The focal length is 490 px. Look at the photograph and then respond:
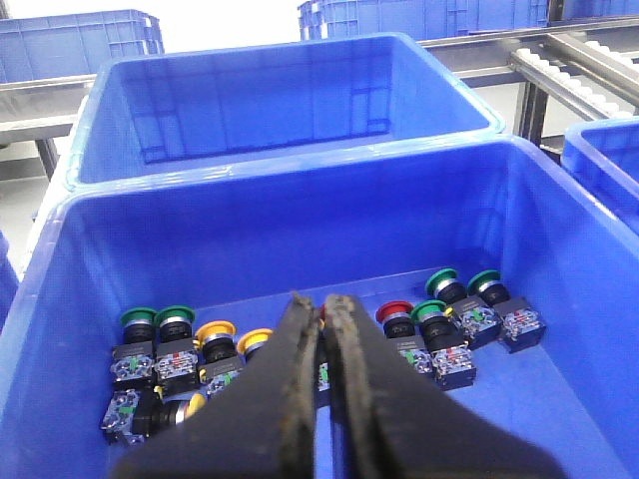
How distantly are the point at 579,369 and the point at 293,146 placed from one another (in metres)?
0.483

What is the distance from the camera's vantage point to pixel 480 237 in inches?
20.87

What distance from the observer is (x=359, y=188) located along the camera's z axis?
1.506ft

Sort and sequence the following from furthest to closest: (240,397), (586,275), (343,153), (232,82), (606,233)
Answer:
(232,82) → (343,153) → (586,275) → (606,233) → (240,397)

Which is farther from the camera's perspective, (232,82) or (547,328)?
(232,82)

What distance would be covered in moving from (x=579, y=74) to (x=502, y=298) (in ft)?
2.460

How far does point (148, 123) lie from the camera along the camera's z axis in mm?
687

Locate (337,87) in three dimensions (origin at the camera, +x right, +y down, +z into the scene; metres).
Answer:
(0.026, -0.192, 0.718)

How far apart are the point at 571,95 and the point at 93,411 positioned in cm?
91.5

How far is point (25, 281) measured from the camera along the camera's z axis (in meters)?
0.329

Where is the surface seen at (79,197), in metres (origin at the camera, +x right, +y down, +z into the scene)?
(-0.197, -0.018, 0.406)

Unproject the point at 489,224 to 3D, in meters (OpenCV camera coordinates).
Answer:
(0.177, 0.005, 0.517)

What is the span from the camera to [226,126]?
715 mm

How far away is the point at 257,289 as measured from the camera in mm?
507

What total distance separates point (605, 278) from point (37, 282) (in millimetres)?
404

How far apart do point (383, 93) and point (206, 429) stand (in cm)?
71.8

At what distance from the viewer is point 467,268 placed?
54.4 centimetres

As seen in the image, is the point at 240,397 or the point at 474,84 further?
the point at 474,84

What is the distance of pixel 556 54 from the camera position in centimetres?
107.6

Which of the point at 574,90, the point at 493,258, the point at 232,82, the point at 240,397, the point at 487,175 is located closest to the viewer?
the point at 240,397

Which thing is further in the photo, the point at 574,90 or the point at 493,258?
the point at 574,90

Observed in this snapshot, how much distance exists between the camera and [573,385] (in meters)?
0.427

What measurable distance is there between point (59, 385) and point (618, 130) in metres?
0.524
